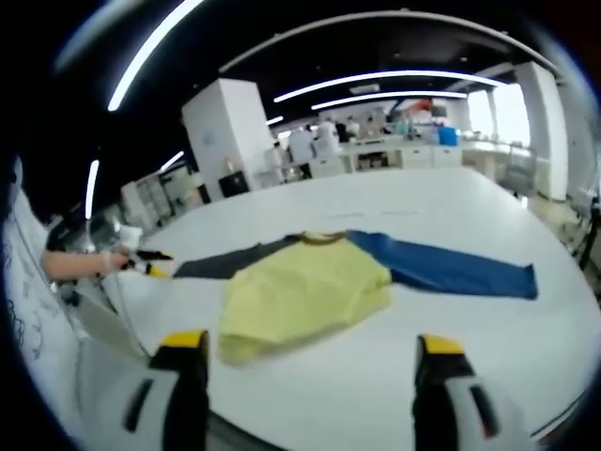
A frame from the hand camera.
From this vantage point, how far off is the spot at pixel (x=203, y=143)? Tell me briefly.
I'd estimate 2.61 m.
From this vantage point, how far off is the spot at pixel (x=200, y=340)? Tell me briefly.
I'd estimate 0.08 m.
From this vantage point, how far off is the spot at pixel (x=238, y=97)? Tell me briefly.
I'd estimate 2.38 m.
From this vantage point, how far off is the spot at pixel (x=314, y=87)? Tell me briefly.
I'd estimate 3.91 m.
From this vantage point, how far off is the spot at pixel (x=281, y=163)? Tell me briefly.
I'd estimate 2.68 m.
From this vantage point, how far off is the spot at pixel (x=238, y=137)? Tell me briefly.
I'd estimate 2.51 m.
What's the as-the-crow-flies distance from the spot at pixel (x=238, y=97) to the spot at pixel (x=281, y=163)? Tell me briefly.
Somewhere around 1.43 m.
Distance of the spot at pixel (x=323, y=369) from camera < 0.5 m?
Yes.
